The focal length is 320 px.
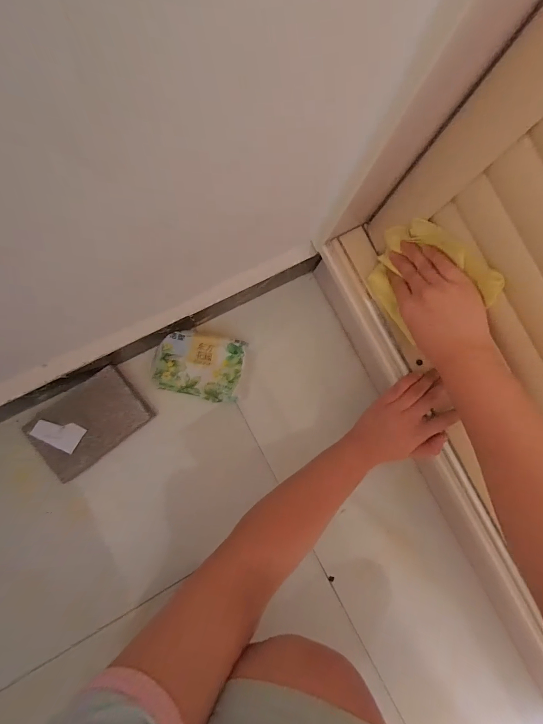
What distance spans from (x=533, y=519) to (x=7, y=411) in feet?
1.902

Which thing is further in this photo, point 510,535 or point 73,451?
point 73,451

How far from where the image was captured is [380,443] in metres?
0.417

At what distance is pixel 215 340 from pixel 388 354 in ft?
0.816

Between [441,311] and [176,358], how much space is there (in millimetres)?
346

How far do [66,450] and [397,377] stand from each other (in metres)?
0.452

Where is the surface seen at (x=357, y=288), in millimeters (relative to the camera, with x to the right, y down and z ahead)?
(115, -99, 437)

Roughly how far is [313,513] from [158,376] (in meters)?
0.276

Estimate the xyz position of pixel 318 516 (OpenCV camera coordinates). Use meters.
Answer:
(0.054, 0.177, 0.371)

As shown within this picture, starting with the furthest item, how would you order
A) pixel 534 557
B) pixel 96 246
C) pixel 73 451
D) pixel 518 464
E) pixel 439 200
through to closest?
pixel 73 451 → pixel 96 246 → pixel 439 200 → pixel 518 464 → pixel 534 557

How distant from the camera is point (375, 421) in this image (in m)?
0.420

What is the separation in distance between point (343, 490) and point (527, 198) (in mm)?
341

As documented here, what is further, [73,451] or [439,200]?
[73,451]

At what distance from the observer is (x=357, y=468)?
0.411 meters

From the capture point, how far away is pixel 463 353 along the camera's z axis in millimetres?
312

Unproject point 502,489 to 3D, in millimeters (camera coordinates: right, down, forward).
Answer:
(189, 104, 264)

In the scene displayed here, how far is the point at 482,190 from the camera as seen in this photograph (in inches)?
11.21

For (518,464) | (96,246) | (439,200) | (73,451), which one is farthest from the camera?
(73,451)

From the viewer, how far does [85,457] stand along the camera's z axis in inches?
17.32

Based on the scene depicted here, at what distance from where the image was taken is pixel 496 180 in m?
0.269

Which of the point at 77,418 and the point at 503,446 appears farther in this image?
the point at 77,418

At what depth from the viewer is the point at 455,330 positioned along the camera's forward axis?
1.049 ft

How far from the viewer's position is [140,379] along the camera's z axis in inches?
21.27
